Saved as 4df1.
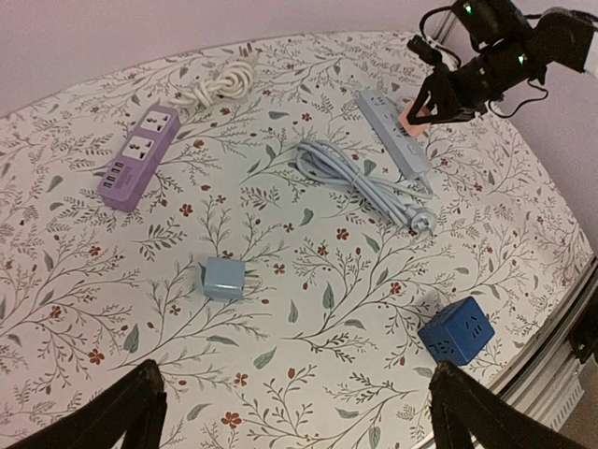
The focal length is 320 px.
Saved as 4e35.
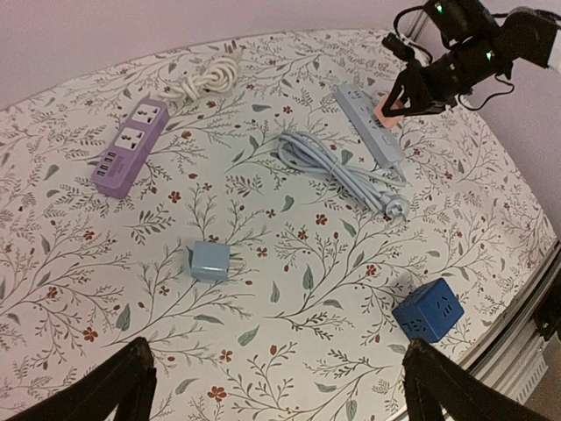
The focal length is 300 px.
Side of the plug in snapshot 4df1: right.
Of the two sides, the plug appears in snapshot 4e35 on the right.
